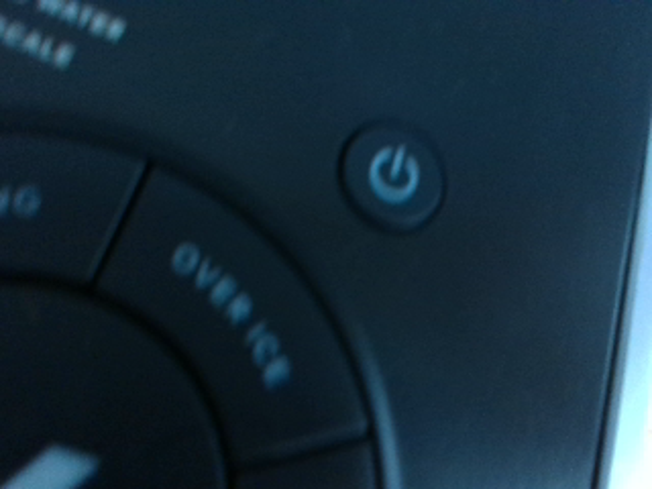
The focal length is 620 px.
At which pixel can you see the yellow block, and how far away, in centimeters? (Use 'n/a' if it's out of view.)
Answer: n/a
What's the camera depth reading for the spot at (60, 60)?
Answer: about 6.1 centimeters
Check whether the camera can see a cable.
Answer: no
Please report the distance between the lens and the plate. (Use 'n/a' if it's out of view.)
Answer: n/a
